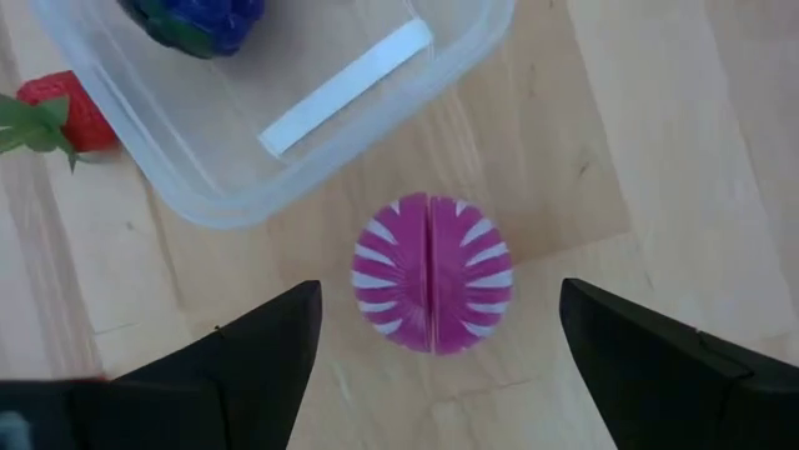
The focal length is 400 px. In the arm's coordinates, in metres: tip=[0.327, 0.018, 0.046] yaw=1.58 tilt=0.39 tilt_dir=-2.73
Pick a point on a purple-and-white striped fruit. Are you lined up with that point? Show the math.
Purple-and-white striped fruit: at (431, 274)
Going straight down, the gripper lands at: (442, 289)
Gap right in the picture ≈ -0.004 m
Gap up in the picture ≈ 0.004 m
Picture right, in the arm's axes = (cos(yaw), sin(yaw)) = (cos(1.58), sin(1.58)) = (-0.009, 1.000)
Picture up, in the arm's axes = (-sin(yaw), cos(yaw)) = (-1.000, -0.009)
Move = gap right × picture right + gap up × picture up = -0.004 × (-0.009, 1.000) + 0.004 × (-1.000, -0.009) = (-0.004, -0.004) m
Target = tip + move = (0.327, 0.018) + (-0.004, -0.004) = (0.323, 0.014) m
Length of the move = √((-0.004)² + (-0.004)²) = 0.006 m
Lined up (within 0.02 m)? 0.006 < 0.02, so yes
